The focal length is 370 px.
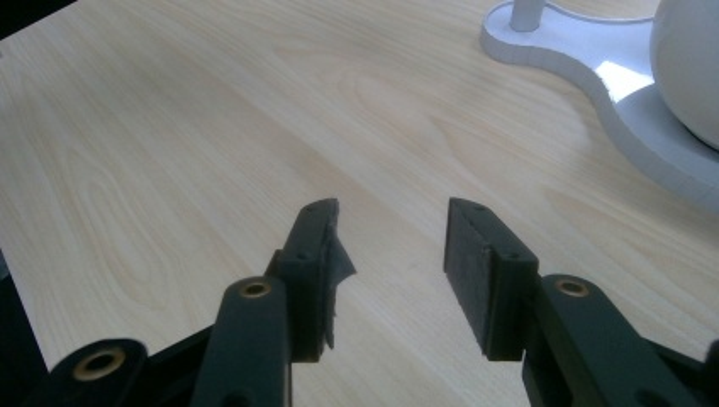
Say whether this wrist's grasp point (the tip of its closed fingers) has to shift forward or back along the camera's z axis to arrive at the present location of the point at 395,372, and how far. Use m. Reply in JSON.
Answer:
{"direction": "forward", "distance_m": 0.053}

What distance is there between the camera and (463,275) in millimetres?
92

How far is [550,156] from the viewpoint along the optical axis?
21.4cm

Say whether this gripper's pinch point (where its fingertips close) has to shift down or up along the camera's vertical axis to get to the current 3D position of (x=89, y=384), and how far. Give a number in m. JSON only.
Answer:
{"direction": "down", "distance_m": 0.019}

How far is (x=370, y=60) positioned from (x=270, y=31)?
0.353 ft

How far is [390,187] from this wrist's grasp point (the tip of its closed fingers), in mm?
109

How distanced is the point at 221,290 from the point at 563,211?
18.9cm

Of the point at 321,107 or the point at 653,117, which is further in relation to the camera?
the point at 321,107

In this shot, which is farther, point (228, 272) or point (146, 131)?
point (146, 131)

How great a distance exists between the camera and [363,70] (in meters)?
0.28

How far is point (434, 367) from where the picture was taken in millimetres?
164

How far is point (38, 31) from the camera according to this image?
0.40 metres

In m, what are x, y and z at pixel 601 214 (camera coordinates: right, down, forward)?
(0.126, 0.006, 0.190)

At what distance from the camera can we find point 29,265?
230 mm

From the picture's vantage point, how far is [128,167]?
0.26 metres

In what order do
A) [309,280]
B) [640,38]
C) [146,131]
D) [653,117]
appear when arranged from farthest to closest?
[146,131], [640,38], [653,117], [309,280]

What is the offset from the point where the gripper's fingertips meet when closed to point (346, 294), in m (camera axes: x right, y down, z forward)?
(-0.015, 0.040, 0.076)

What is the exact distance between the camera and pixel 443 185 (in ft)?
0.70

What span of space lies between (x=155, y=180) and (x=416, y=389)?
0.21 m

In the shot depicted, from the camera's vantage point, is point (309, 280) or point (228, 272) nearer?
point (309, 280)

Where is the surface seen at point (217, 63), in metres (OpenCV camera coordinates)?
(-0.121, -0.120, 0.316)

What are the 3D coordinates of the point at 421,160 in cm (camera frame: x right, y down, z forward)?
(3.8, -2.7, 22.7)

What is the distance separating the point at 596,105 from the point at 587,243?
96 millimetres

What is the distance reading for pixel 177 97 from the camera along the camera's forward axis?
0.981ft

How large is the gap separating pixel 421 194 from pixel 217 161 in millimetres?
141

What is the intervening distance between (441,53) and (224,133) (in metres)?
0.17

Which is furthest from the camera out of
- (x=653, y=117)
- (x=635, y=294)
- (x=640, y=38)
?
(x=640, y=38)
